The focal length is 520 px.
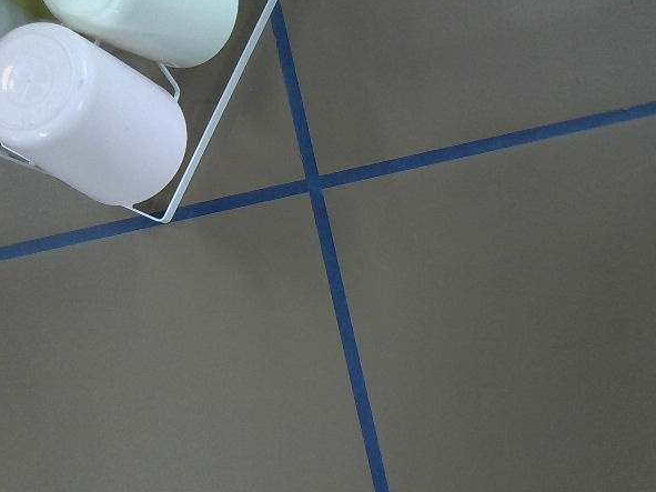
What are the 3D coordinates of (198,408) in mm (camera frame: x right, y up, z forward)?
(-94, -117, 370)

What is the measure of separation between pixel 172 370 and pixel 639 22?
42.8 cm

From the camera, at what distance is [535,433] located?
36.8 cm

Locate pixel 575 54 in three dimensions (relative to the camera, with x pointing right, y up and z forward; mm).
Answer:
(182, 141, 383)

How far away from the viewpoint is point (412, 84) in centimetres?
38.3

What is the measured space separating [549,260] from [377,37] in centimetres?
20.6

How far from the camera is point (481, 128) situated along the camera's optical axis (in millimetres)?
381

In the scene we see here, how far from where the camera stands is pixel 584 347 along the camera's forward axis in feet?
1.216

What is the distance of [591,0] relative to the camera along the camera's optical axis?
385 mm

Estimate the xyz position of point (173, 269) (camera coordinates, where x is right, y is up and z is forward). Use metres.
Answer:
(-0.113, -0.017, 0.376)

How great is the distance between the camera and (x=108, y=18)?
23.4 cm

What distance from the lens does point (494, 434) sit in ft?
1.206

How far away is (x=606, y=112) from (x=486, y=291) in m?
0.158

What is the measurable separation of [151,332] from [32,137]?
19.0 centimetres

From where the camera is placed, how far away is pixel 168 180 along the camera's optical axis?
0.956 ft

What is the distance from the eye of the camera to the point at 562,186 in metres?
0.378

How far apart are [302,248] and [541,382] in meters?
0.195

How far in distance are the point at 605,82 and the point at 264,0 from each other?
0.850 feet
